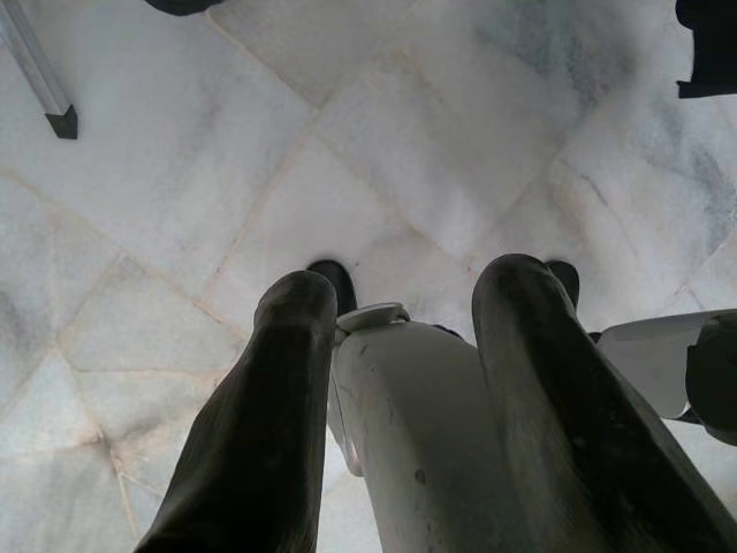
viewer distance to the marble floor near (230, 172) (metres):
0.569
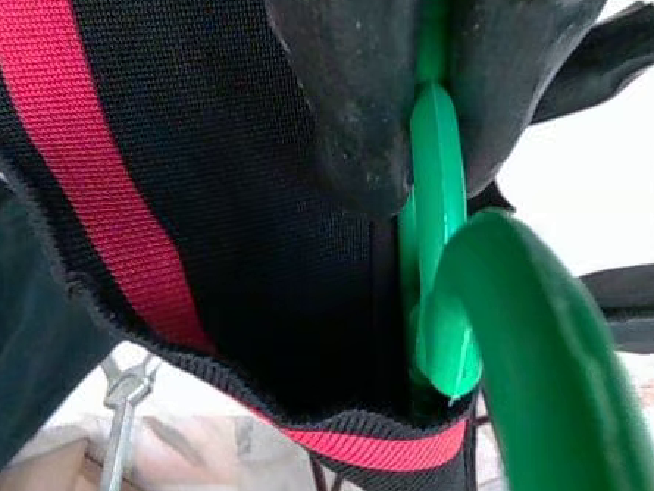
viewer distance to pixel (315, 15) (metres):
0.055
